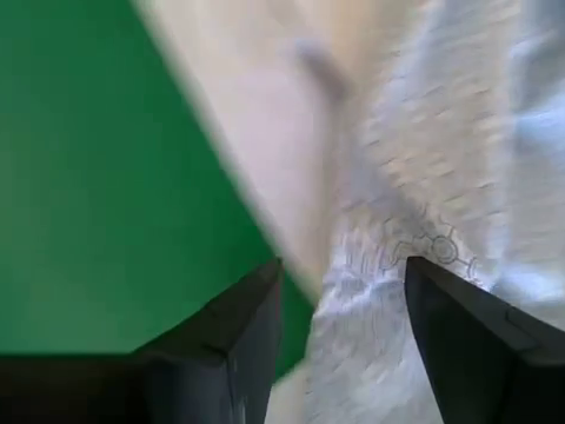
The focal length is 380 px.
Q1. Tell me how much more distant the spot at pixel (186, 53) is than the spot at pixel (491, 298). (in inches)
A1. 2.7 inches

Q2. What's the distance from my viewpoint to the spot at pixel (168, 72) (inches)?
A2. 5.7 inches

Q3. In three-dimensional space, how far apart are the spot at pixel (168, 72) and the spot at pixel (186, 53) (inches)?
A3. 0.4 inches

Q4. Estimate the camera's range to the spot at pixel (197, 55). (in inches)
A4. 5.6 inches

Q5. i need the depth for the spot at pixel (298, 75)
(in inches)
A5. 5.4 inches

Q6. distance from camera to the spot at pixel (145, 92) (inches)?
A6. 5.8 inches

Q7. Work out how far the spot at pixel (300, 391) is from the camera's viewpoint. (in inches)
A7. 5.6 inches

